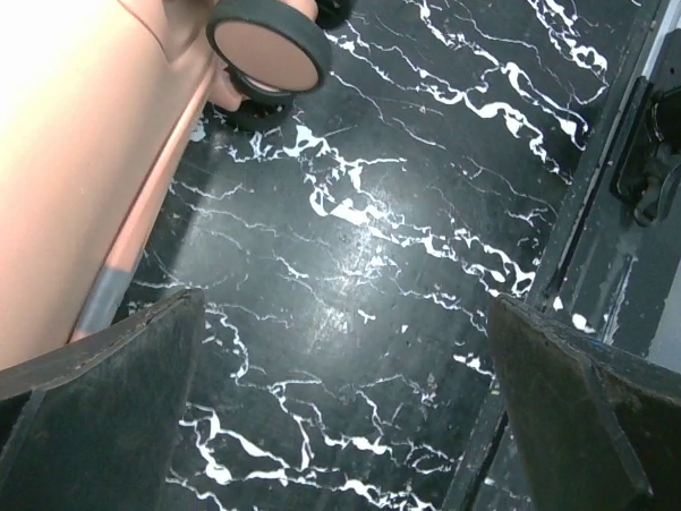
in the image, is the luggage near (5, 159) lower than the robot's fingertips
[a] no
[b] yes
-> a
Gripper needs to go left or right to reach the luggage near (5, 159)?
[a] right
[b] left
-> b
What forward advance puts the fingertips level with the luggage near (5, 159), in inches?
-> 1.0 inches.
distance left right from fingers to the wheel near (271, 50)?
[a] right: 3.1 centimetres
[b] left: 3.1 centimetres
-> b
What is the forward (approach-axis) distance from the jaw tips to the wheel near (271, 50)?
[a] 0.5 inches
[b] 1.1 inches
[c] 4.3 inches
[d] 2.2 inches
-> c
